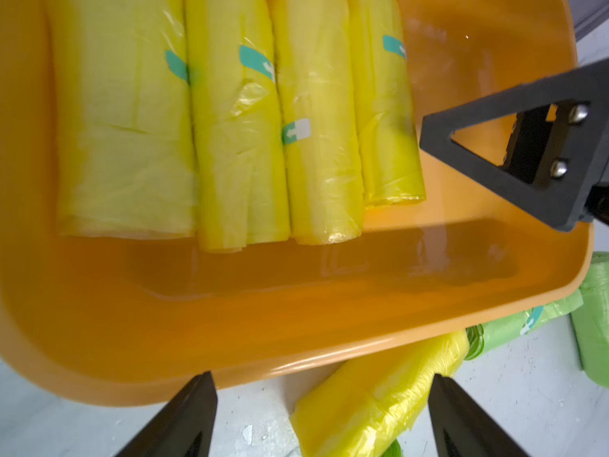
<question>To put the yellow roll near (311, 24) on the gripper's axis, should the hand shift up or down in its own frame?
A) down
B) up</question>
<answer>B)</answer>
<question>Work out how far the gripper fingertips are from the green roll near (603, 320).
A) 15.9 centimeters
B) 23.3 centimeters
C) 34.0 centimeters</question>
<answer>C)</answer>
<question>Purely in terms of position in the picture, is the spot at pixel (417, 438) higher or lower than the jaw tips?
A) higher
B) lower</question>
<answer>B)</answer>
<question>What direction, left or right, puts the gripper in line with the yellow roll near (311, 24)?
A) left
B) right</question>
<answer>A)</answer>
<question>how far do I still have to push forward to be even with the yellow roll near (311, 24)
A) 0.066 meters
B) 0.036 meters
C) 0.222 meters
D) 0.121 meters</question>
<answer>D)</answer>
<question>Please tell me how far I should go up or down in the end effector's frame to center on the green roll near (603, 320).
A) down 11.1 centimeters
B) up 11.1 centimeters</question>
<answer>A)</answer>
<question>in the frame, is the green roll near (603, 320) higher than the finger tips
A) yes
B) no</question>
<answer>A)</answer>
